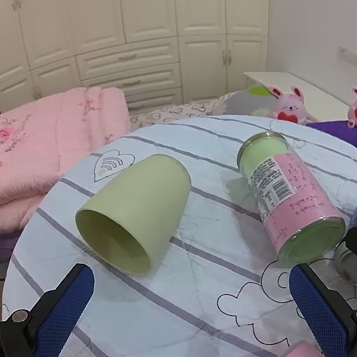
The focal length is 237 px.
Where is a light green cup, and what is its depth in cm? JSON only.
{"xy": [134, 219], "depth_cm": 16.7}
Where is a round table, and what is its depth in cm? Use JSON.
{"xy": [157, 329], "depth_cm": 16.6}
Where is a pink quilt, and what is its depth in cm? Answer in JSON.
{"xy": [15, 168], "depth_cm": 62.5}
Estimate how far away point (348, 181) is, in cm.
27.7
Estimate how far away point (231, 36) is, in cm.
160.1
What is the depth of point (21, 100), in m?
1.483
